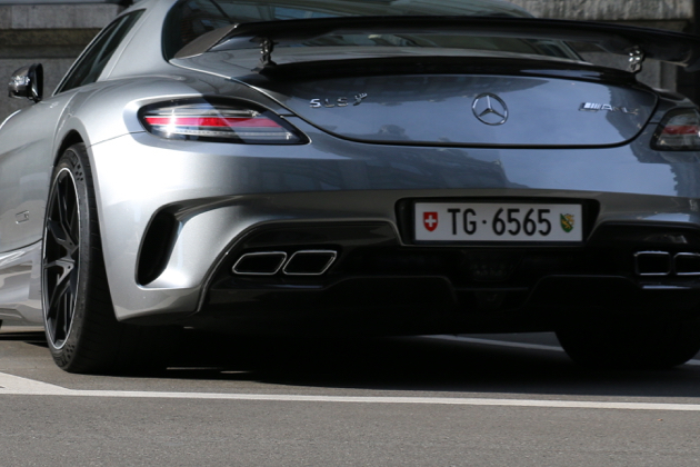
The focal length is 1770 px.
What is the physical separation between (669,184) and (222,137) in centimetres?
136

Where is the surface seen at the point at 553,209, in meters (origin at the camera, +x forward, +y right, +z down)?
(5.20, 0.59, -0.07)

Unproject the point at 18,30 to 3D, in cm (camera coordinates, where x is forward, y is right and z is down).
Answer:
(1233, -234, -143)

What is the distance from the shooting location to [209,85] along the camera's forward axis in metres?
5.25

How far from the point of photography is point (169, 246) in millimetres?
5179

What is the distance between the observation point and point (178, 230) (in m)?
5.14

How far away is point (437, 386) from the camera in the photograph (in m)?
5.56

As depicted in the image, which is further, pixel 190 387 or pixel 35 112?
pixel 35 112

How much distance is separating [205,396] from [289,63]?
1.01 meters

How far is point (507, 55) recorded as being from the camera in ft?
17.7

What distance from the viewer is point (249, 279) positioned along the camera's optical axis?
508 cm

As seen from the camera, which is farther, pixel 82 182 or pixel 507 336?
pixel 507 336

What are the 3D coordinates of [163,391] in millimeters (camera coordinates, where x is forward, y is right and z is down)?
(5282, -558, 475)

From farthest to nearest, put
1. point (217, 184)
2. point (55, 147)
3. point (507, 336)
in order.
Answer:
point (507, 336)
point (55, 147)
point (217, 184)

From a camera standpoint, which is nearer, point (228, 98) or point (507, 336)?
point (228, 98)

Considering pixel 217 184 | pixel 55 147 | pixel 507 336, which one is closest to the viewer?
pixel 217 184

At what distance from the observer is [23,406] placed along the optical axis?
499cm

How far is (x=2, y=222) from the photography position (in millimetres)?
6696

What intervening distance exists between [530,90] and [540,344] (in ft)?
8.07

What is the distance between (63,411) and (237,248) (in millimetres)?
676

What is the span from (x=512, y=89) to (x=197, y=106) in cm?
94

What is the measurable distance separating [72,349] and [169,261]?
0.68 m

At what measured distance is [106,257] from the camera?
17.6ft
